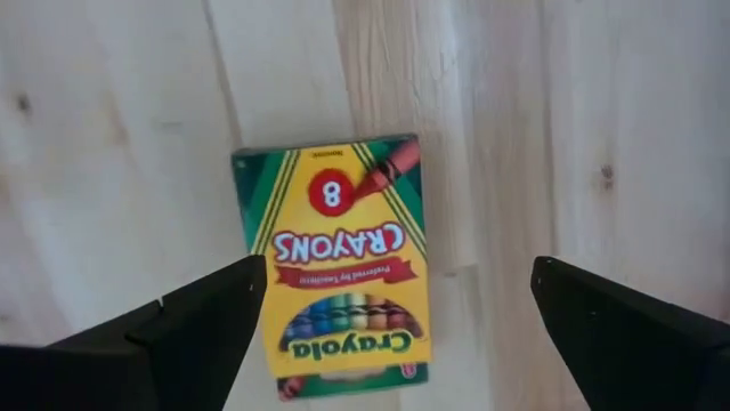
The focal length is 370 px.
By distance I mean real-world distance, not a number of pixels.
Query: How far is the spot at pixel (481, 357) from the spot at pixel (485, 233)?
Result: The distance is about 61 millimetres.
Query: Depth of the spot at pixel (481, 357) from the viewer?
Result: Maybe 171 millimetres.
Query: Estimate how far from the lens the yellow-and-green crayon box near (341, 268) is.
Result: It's about 147 millimetres away.
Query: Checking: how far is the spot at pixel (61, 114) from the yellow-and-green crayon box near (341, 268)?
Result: I get 121 millimetres.
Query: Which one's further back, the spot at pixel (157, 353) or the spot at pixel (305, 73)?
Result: I'd go with the spot at pixel (305, 73).
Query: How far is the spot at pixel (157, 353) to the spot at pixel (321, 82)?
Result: Best guess: 108 millimetres.
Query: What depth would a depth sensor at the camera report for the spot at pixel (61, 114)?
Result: Estimated at 139 millimetres.
